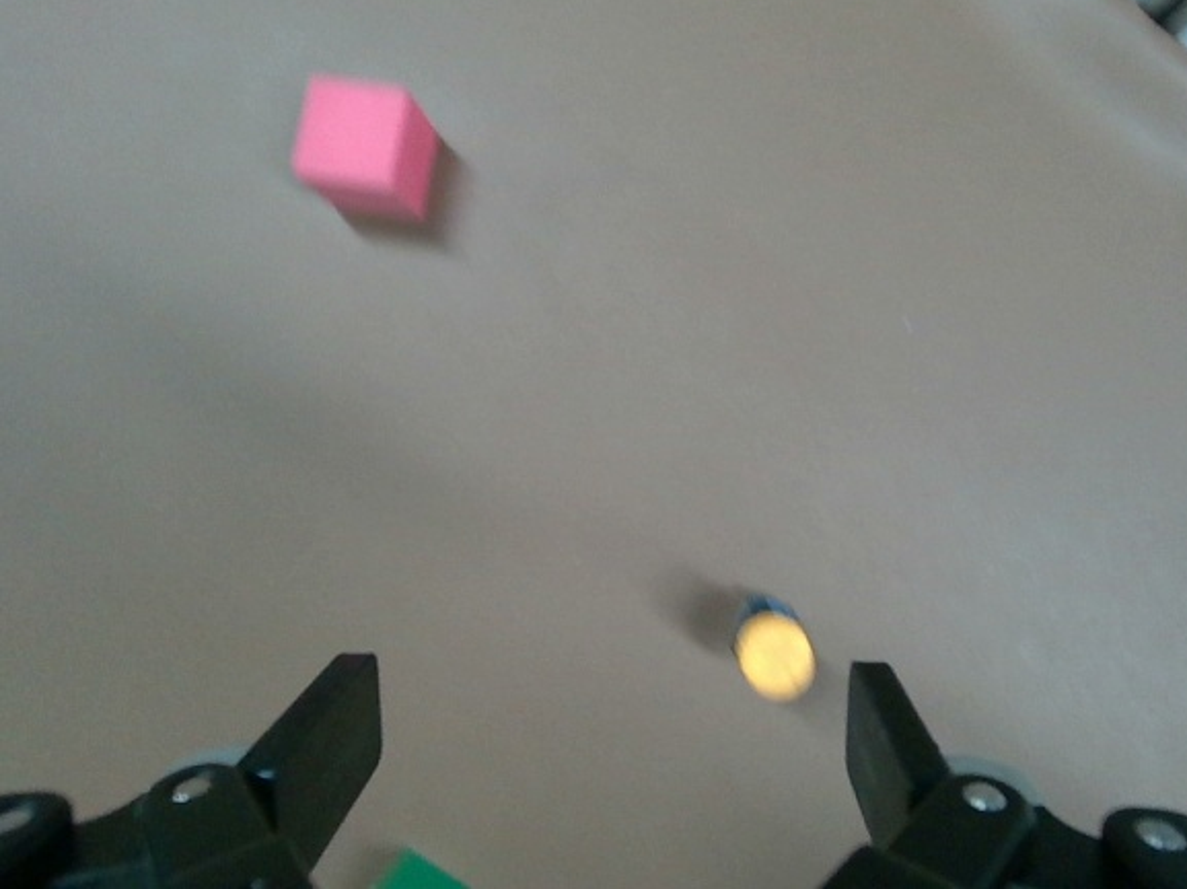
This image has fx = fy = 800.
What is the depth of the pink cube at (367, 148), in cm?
45.5
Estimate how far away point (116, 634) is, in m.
0.494
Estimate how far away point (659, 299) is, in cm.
50.8
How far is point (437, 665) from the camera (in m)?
0.490
